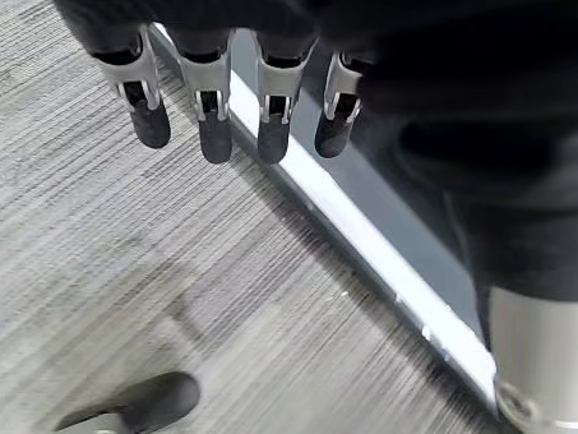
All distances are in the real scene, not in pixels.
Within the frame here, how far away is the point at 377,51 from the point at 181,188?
51.8 cm

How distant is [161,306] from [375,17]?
0.511m

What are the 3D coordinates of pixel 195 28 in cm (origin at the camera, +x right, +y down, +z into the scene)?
(-2.0, -3.9, 8.4)

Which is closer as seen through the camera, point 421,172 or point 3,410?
point 421,172

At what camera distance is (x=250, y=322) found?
0.546 metres

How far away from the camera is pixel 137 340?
495 millimetres

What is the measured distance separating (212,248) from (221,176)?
106 mm

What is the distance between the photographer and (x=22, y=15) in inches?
21.01

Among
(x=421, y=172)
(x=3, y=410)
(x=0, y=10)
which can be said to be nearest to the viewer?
(x=421, y=172)

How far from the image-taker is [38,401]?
447 millimetres

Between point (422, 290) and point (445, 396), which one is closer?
point (422, 290)

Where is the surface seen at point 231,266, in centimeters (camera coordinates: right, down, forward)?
(-8.1, 6.9, 55.4)

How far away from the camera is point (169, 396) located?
479mm

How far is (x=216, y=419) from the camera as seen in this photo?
506 mm

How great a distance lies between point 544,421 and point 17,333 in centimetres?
53.9

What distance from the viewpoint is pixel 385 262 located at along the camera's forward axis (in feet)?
1.626

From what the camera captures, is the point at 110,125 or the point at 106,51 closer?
the point at 106,51

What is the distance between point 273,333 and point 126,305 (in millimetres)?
201

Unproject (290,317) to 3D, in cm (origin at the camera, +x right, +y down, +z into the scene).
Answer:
(0.2, 14.3, 56.6)

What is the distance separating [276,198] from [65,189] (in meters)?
0.287

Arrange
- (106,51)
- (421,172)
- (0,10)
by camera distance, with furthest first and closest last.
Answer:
1. (0,10)
2. (106,51)
3. (421,172)

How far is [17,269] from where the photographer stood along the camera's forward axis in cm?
46.8

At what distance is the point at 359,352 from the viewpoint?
23.07 inches
